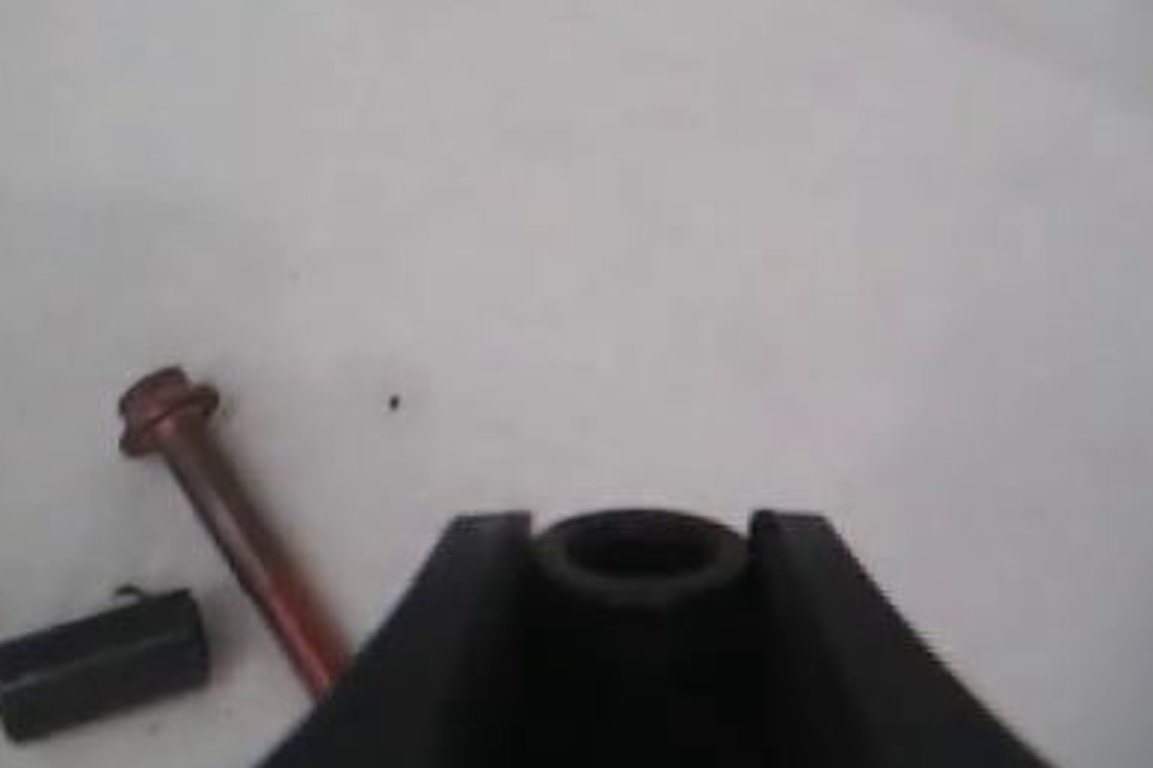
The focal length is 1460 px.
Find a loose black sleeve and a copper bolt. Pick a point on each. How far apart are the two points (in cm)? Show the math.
Loose black sleeve: at (105, 659), depth ≈ 25.3 cm
Copper bolt: at (226, 511), depth ≈ 26.9 cm
Difference across the image ≈ 2.7 cm
Depth difference = 26.9 - 25.3 = 1.6 cm
Total distance = √(difference across the image² + depth difference²) = √(2.7² + 1.6²) = 3.1 cm
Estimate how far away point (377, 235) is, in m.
0.309
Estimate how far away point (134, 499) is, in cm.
28.1
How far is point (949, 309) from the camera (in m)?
0.311
